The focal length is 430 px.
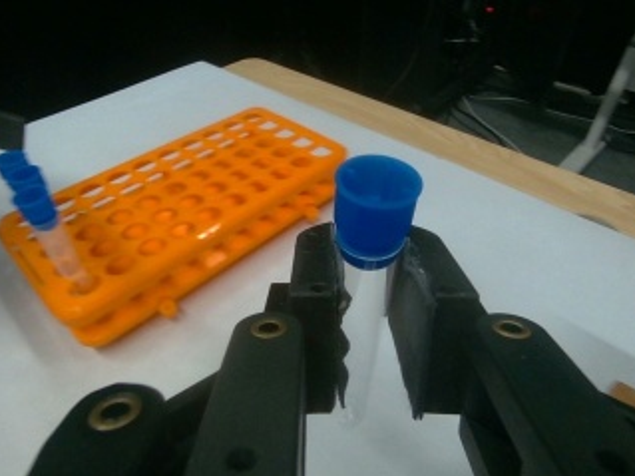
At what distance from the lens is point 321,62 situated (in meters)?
1.625

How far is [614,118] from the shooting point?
67.03 inches

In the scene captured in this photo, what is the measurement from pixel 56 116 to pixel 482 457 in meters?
0.591

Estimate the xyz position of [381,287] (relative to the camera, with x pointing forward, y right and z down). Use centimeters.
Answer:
(8.7, 1.3, 1.0)

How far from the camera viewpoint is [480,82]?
78.04 inches

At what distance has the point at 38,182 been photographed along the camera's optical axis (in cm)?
21.7

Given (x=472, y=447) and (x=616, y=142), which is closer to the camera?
(x=472, y=447)

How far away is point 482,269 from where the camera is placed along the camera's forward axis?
32.3 centimetres

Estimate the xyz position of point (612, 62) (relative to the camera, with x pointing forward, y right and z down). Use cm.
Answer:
(172.8, 119.5, -71.0)

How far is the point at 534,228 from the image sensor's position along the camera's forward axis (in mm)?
355

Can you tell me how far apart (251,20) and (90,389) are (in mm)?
1507

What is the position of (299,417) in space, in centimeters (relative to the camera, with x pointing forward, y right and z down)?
(5.3, -0.2, 2.2)

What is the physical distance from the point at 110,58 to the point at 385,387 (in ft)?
3.728

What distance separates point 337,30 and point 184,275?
1.454 meters

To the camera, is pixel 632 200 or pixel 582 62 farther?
pixel 582 62

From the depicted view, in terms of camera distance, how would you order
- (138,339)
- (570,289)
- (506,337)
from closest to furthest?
(506,337) → (138,339) → (570,289)

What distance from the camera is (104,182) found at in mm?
333

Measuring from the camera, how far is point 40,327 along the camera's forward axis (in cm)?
29.3

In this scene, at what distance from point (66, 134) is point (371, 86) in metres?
1.301

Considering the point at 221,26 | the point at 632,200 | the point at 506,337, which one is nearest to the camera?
the point at 506,337

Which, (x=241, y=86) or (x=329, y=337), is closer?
(x=329, y=337)

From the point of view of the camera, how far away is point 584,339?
0.276 metres

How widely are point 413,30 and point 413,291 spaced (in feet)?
5.086
